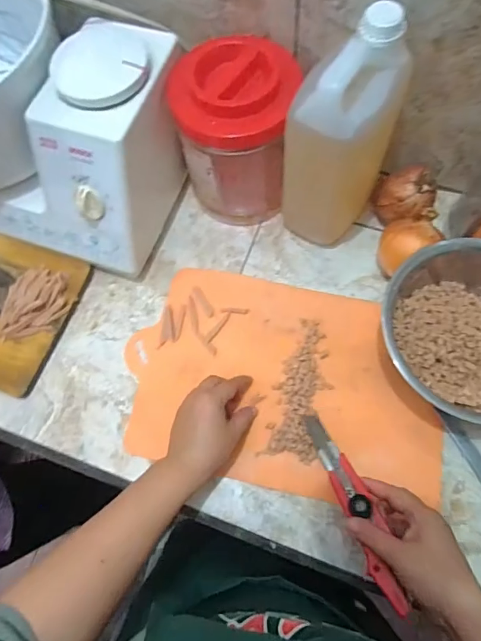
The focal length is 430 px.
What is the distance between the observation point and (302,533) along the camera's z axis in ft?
1.502

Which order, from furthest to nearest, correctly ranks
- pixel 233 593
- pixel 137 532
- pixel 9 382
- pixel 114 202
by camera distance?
pixel 9 382, pixel 114 202, pixel 233 593, pixel 137 532

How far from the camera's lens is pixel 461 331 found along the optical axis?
1.511ft

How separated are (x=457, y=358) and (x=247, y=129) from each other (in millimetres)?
329

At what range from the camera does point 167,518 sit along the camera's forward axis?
0.381 meters

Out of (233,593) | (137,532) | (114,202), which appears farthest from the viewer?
(114,202)

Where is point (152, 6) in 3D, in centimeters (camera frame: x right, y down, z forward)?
(-10.3, -36.4, 50.0)

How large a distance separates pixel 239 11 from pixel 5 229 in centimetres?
38.8

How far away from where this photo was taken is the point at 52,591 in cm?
31.5

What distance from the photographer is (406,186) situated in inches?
20.46

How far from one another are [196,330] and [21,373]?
0.721 ft

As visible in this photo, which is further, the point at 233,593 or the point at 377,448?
the point at 377,448

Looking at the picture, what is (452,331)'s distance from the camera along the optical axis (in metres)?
0.465

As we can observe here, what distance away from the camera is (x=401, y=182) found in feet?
1.720

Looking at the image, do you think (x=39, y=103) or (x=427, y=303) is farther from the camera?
(x=427, y=303)

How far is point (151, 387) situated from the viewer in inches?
20.47

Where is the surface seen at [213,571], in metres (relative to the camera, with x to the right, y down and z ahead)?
(-0.030, 0.280, 0.483)

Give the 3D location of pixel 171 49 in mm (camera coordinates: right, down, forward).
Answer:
(-73, -290, 461)

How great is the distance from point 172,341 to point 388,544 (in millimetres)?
312

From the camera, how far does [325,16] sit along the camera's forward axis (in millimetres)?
439

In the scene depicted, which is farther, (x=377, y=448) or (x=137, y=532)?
(x=377, y=448)

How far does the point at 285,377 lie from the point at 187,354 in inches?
4.82

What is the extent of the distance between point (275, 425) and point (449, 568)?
20.9 cm
